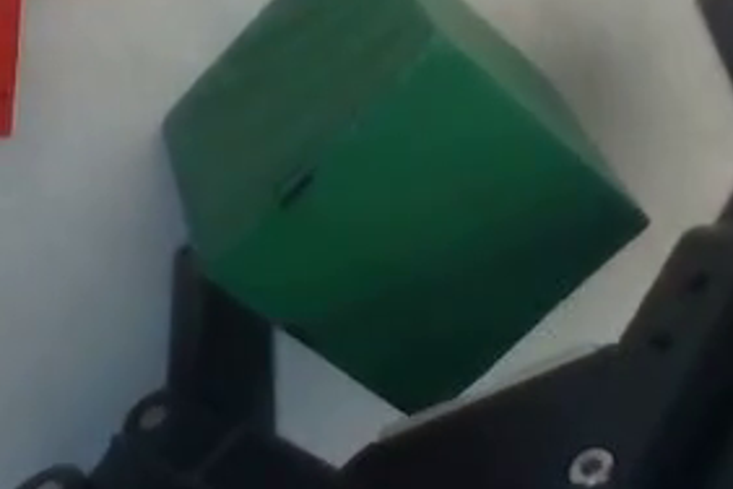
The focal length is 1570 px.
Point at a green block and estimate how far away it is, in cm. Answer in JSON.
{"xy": [391, 183], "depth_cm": 22.7}
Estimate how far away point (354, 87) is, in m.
0.226
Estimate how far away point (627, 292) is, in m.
0.310
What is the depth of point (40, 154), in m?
0.270
